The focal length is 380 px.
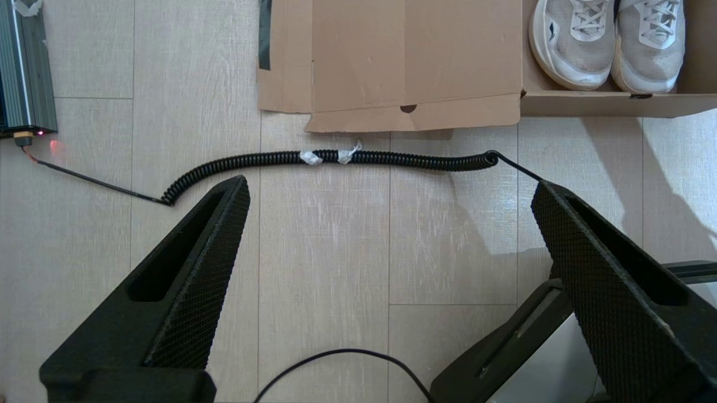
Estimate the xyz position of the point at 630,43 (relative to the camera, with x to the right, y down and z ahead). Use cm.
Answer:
(40.7, -23.7, 56.4)

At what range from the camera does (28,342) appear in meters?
0.615

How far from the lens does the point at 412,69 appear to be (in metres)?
0.557

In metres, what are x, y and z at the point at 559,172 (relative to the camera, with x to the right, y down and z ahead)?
(0.325, -0.047, 0.612)

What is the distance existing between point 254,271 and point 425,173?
31.7 centimetres

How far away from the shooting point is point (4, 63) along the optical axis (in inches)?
22.16

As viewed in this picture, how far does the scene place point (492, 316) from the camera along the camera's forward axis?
606mm

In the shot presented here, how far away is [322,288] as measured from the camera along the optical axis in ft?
2.004

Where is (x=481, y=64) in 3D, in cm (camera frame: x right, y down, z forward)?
(16.5, -18.5, 51.4)

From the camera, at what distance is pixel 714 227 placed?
0.610 m

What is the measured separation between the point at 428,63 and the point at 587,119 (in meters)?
0.288

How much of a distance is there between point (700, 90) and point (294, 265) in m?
0.692

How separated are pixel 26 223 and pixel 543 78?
87.3cm

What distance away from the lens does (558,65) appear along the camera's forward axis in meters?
0.574

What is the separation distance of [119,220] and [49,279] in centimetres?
15.2

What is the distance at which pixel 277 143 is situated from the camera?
2.022ft

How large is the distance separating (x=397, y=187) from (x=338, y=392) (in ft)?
1.124

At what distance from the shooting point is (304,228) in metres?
0.613
